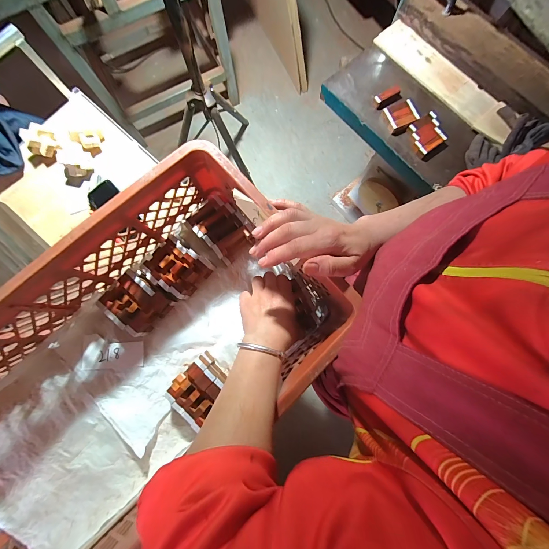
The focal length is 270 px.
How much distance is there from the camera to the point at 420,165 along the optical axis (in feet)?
2.364

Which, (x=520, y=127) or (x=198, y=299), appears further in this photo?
(x=520, y=127)

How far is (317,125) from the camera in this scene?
1.626m

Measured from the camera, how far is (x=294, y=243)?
313 millimetres

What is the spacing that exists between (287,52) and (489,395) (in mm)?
1782

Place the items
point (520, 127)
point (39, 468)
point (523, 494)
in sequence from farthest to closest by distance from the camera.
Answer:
point (520, 127) > point (39, 468) > point (523, 494)

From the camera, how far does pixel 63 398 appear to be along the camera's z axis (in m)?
0.447

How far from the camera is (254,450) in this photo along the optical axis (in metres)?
0.245

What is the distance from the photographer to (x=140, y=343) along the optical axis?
1.529 ft

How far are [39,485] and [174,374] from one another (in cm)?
27.2

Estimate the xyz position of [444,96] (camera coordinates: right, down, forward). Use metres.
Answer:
(0.483, -0.505, 0.756)

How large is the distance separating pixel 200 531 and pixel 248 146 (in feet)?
5.546

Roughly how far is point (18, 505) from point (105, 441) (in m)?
0.167

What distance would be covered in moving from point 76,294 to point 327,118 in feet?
5.508

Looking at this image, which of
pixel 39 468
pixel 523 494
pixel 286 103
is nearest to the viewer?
pixel 523 494

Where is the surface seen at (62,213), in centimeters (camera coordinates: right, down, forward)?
(-57.4, -16.7, 72.3)

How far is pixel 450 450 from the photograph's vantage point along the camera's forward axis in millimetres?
154

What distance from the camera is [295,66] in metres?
1.511

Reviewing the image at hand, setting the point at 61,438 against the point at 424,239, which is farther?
the point at 61,438

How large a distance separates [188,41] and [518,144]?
0.965 m

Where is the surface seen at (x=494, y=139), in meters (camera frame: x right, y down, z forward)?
(0.610, -0.375, 0.737)

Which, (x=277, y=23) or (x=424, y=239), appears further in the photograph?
(x=277, y=23)

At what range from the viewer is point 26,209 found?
729mm
